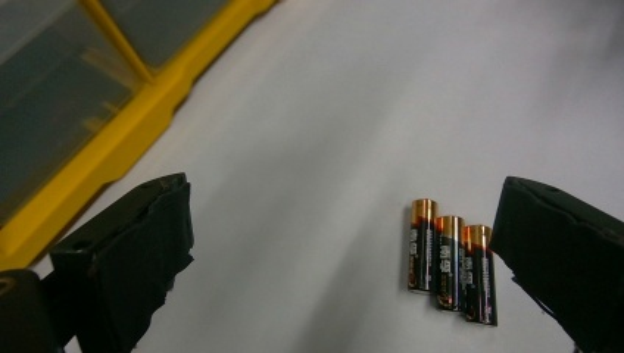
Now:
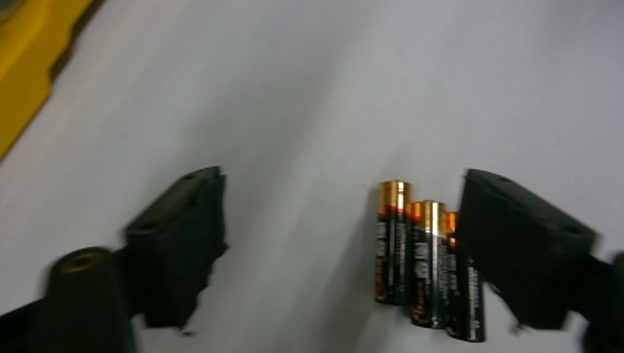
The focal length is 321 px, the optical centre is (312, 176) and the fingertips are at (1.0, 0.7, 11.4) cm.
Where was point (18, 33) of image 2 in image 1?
[163, 83]
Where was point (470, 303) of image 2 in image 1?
[484, 294]
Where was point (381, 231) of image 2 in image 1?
[414, 236]
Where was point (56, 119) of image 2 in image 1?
[172, 142]
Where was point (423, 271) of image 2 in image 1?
[446, 267]
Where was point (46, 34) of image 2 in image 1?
[180, 83]
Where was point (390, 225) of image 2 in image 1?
[421, 231]
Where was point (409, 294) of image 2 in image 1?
[435, 284]
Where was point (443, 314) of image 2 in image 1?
[463, 301]
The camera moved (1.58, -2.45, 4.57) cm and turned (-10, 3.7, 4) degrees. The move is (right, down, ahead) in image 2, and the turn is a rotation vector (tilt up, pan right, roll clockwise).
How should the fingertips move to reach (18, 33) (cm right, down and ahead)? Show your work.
Same point in image 1: (163, 83)
Lens distortion: small
With the camera's turn undone = (163, 83) rotated by (10, -3.7, -4) degrees = (117, 27)
Parallax in x = 117 - 18 = 99 px
Pixels from centre = 117 - 312 = -195 px
Depth = (focal length * move right - pixels from centre * move ahead) / parallax = (321 * 1.58 - (-195) * 4.57) / 99 = (507.18 - (-891.15)) / 99 = 1398.33 / 99 = 14.1 cm
Right of the camera = (x - centre x) * depth / focal length = (18 - 312) * 14.1 / 321 = -12.9 cm
Down from the camera = (y - centre y) * depth / focal length = (33 - 176) * 14.1 / 321 = -6.3 cm
Offset = (right, down, depth) - fingertips = (-12.9, -6.3, 14.1) - (1.0, 0.7, 11.4) = (-13.9, -7.0, 2.7) cm
If I closed now, would that point be between the fingertips? no
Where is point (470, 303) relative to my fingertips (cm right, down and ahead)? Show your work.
Same point in image 1: (484, 294)
Lens distortion: small
With the camera's turn undone = (484, 294) rotated by (10, -3.7, -4) degrees = (457, 221)
Parallax in y = 221 - 303 = -82 px
Pixels from centre = 221 - 176 = 45 px
Depth = (focal length * move down - pixels from centre * move ahead) / parallax = (321 * (-2.45) - 45 * 4.57) / (-82) = (-786.45 - 205.65) / (-82) = -992.1 / (-82) = 12.1 cm
Right of the camera = (x - centre x) * depth / focal length = (470 - 312) * 12.1 / 321 = 6.0 cm
Down from the camera = (y - centre y) * depth / focal length = (303 - 176) * 12.1 / 321 = 4.8 cm
Offset = (right, down, depth) - fingertips = (6.0, 4.8, 12.1) - (1.0, 0.7, 11.4) = (5.0, 4.1, 0.7) cm
If I closed now, would that point be between the fingertips? no
